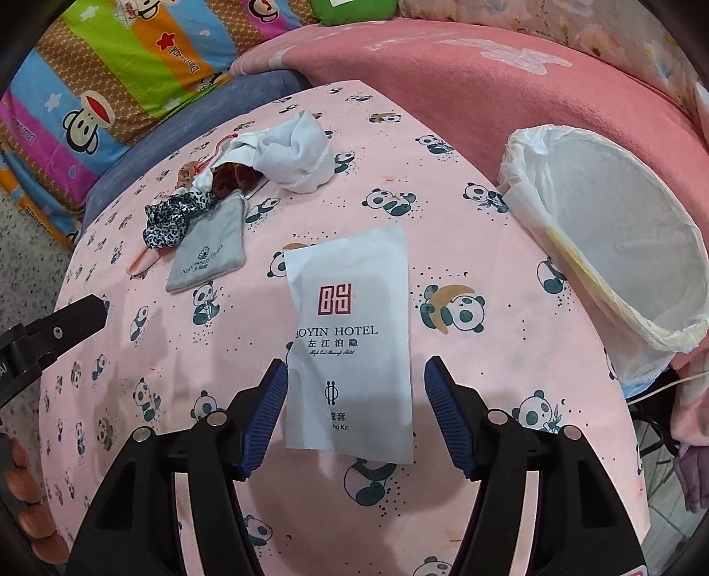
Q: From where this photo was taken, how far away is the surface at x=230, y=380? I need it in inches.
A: 5.5
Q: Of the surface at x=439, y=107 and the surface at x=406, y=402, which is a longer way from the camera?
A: surface at x=439, y=107
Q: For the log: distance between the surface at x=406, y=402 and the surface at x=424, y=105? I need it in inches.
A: 17.6
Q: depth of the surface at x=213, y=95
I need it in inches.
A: 24.0
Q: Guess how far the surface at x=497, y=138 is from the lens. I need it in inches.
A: 12.0
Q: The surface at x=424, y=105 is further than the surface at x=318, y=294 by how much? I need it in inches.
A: 8.1
